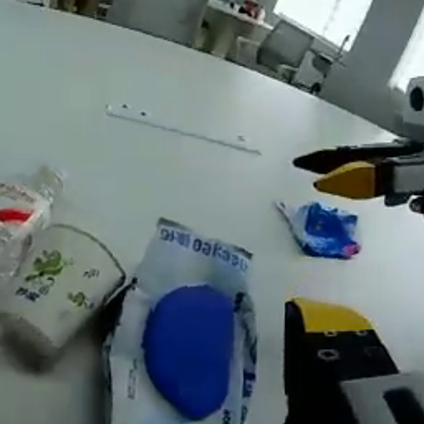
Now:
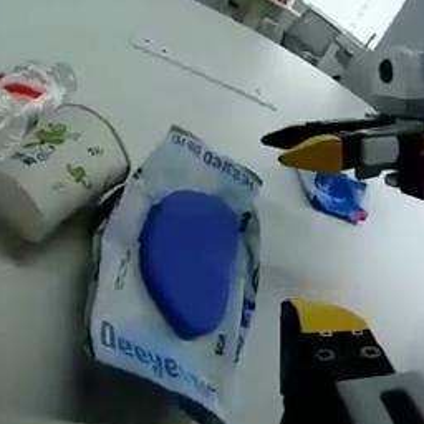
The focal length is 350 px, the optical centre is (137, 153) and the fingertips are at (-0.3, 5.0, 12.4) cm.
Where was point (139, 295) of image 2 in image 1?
[150, 396]
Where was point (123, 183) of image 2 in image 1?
[121, 288]
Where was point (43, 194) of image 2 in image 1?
[50, 324]
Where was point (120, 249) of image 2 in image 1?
[126, 361]
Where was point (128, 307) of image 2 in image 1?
[141, 410]
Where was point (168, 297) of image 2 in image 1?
[175, 390]
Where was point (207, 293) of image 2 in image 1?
[210, 378]
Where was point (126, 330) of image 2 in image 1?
out of view
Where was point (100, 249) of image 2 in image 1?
[109, 364]
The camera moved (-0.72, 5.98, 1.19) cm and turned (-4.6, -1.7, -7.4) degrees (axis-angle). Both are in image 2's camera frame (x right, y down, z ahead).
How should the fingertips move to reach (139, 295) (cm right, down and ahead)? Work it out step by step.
In image 1: (150, 396)
Lens distortion: too large to triangulate
Depth by eye ~ 18.2 cm
Right of the camera ~ 0.1 cm
Down from the camera ~ 7.8 cm
From the fingertips = (right, down, depth) - fingertips = (0.1, 7.8, 18.2) - (-0.3, 5.0, 12.4) = (0.4, 2.8, 5.8) cm
Would the fingertips close on that exact spot? no
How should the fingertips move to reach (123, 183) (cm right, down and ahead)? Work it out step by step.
In image 1: (121, 288)
Lens distortion: too large to triangulate
Depth by eye ~ 25.3 cm
Right of the camera = (x - centre x) * depth / focal length = (123 - 137) * 25.3 / 350 = -1.0 cm
Down from the camera = (y - centre y) * depth / focal length = (183 - 153) * 25.3 / 350 = 2.2 cm
From the fingertips = (right, down, depth) - fingertips = (-1.0, 2.2, 25.3) - (-0.3, 5.0, 12.4) = (-0.7, -2.8, 12.9) cm
Would the fingertips close on that exact spot? no
